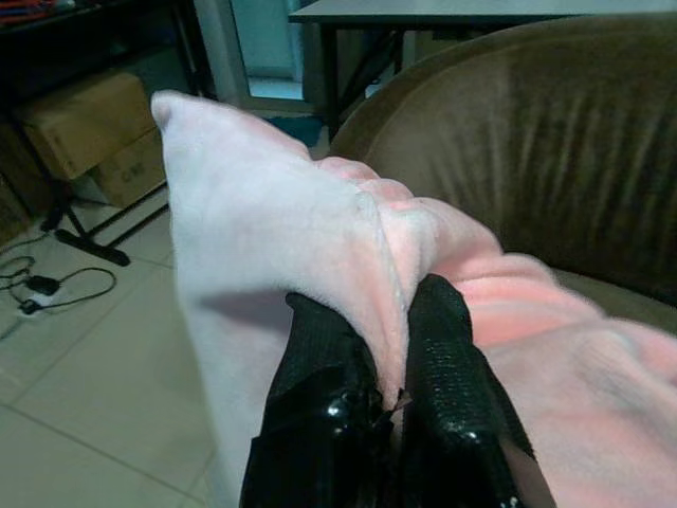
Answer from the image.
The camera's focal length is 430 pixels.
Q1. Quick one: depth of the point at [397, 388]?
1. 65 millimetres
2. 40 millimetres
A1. 1

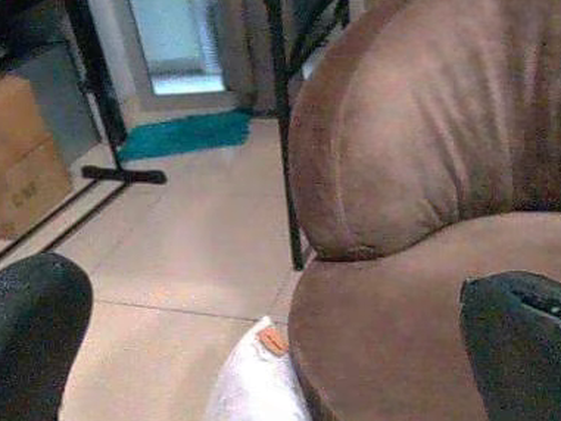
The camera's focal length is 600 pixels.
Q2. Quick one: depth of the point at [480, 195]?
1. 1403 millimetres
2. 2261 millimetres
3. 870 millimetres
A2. 3

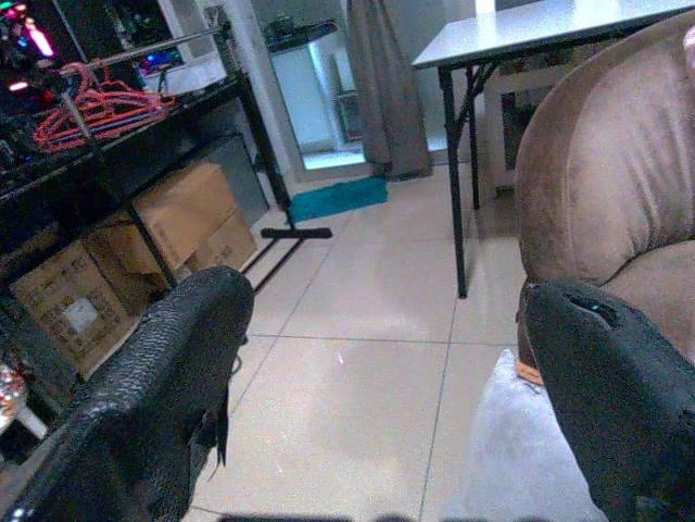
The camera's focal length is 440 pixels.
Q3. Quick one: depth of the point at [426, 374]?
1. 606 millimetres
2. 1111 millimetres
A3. 2

